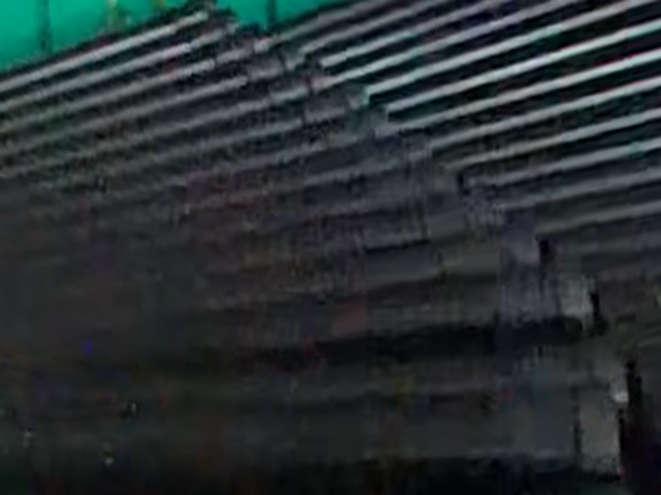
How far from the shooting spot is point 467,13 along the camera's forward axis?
829 millimetres

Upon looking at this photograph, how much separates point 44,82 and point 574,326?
1.227 feet

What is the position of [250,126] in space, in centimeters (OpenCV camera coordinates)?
(-4.1, -6.1, 72.2)

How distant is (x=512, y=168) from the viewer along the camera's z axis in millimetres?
690

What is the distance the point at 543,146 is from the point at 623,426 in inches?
8.44

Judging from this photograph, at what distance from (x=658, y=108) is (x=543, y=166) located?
0.091 metres

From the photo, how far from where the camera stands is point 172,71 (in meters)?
0.776

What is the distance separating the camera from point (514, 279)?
57.2 cm

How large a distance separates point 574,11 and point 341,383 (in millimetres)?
320

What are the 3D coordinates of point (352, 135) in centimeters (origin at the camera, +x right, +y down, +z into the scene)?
(1.0, -5.4, 69.8)

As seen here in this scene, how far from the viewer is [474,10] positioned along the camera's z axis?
82.3 centimetres

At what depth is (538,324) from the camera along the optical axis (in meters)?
0.544

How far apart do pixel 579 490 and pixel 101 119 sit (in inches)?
14.55

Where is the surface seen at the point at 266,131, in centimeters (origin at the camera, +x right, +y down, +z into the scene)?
(-3.2, -5.8, 71.1)

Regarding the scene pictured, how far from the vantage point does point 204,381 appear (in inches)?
21.71

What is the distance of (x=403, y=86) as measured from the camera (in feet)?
2.571

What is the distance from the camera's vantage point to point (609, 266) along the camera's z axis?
586 mm
